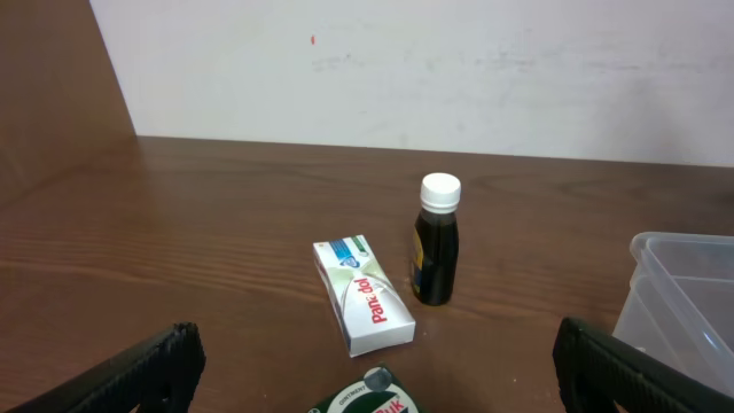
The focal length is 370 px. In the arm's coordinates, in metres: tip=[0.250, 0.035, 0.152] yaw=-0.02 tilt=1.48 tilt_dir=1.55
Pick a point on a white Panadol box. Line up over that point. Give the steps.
White Panadol box: pixel (375, 320)
Spot straight below the gripper: below the image
Error right in the image ≈ 0.006 m
Error up in the image ≈ 0.127 m
Image right, in the arm's axes = (cos(yaw), sin(yaw)) = (cos(-0.02), sin(-0.02)) = (1.000, -0.020)
Image up, in the arm's axes = (-sin(yaw), cos(yaw)) = (0.020, 1.000)
Move = error right × image right + error up × image up = 0.006 × (1.000, -0.020) + 0.127 × (0.020, 1.000) = (0.009, 0.127) m
New position = tip + move = (0.250, 0.035) + (0.009, 0.127) = (0.259, 0.162) m
Length of the move = √(0.009² + 0.127²) = 0.127 m
Already lined up (within 0.02 m)? 0.127 ≥ 0.02, so no
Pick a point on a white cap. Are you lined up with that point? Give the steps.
White cap: pixel (442, 185)
Spot straight below the gripper: below the image
Error right in the image ≈ 0.054 m
Error up in the image ≈ 0.180 m
Image right, in the arm's axes = (cos(yaw), sin(yaw)) = (cos(-0.02), sin(-0.02)) = (1.000, -0.020)
Image up, in the arm's axes = (-sin(yaw), cos(yaw)) = (0.020, 1.000)
Move = error right × image right + error up × image up = 0.054 × (1.000, -0.020) + 0.180 × (0.020, 1.000) = (0.058, 0.179) m
New position = tip + move = (0.250, 0.035) + (0.058, 0.179) = (0.308, 0.214) m
Length of the move = √(0.058² + 0.179²) = 0.188 m
Lined up (within 0.02 m)? 0.188 ≥ 0.02, so no
